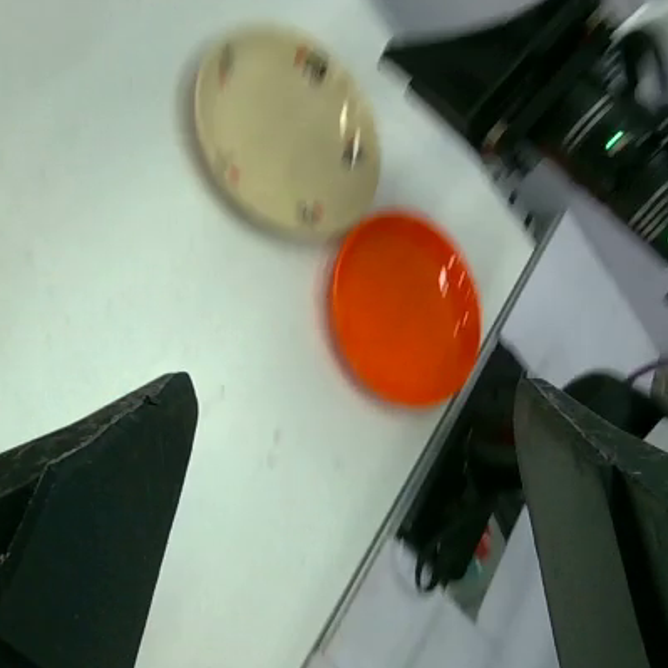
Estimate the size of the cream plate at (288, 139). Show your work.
Actual span ≈ 15.2 cm
Edges: (207, 55), (366, 213)
Span in pixels = √((366 − 207)² + (213 − 55)²) = 224 px
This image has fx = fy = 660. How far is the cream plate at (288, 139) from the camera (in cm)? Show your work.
Distance = focal length × actual span / span in pixels = 660 × 15.2 / 224 = 44.8 cm
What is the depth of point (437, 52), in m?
0.364
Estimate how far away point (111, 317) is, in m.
0.362
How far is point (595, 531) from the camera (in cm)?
9.2
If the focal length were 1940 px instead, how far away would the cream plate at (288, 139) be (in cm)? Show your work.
Distance = focal length × actual span / span in pixels = 1940 × 15.2 / 224 = 131.6 cm
